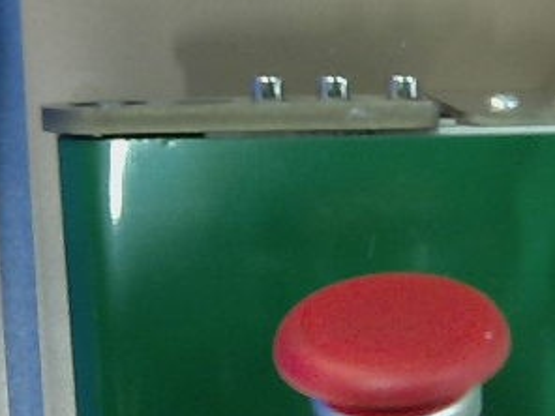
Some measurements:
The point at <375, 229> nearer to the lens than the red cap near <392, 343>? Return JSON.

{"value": false}

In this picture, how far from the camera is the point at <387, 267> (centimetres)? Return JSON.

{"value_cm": 18.2}

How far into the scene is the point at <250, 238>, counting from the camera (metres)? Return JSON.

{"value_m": 0.182}

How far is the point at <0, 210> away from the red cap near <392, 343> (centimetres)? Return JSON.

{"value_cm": 15.9}

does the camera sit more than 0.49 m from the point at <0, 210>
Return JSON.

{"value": false}

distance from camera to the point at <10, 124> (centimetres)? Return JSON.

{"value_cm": 25.3}

